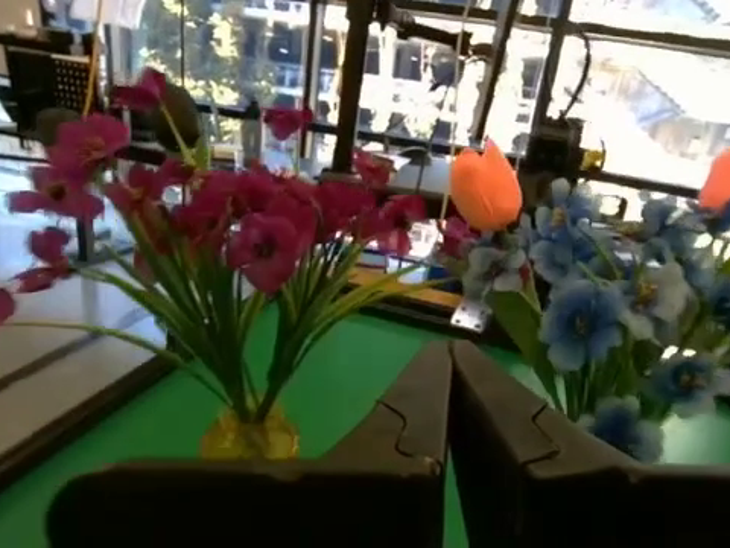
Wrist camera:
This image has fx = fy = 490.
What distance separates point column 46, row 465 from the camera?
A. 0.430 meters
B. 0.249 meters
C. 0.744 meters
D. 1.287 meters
A
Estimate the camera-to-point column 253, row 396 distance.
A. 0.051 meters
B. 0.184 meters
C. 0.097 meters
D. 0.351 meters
D
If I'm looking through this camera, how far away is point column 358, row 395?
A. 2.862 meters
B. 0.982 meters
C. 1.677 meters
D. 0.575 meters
D
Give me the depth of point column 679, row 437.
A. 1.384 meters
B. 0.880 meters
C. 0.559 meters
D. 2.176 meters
C
